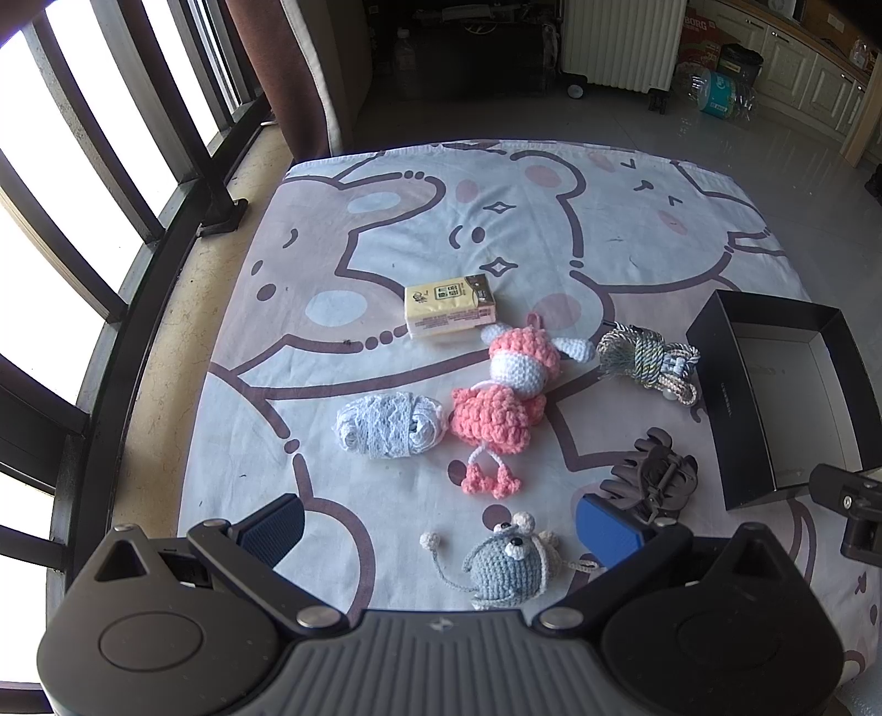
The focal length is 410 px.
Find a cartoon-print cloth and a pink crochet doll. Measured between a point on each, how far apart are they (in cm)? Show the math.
Cartoon-print cloth: at (580, 234), depth ≈ 41.0 cm
Pink crochet doll: at (494, 413), depth ≈ 27.3 cm
Difference across the image ≈ 22.7 cm
Depth difference = 41.0 - 27.3 = 13.7 cm
Total distance = sqrt(difference across the image^2 + depth difference^2) = sqrt(22.7^2 + 13.7^2) = 26.5 cm
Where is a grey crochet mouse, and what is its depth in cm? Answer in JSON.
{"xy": [512, 568], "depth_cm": 23.3}
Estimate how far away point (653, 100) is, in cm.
86.2
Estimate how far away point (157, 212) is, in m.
0.437
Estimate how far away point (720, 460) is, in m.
0.287
